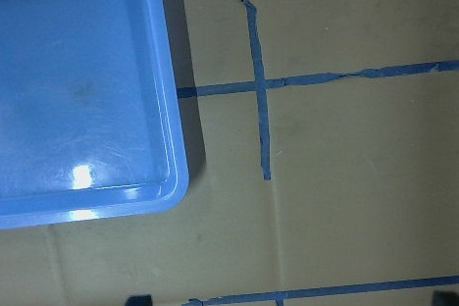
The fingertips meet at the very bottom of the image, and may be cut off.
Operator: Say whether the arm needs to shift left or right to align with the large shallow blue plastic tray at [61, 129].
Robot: left
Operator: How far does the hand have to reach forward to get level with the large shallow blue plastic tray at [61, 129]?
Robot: 0.322 m
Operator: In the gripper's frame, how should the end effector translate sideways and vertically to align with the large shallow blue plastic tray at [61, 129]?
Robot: left: 0.217 m, up: 0.032 m
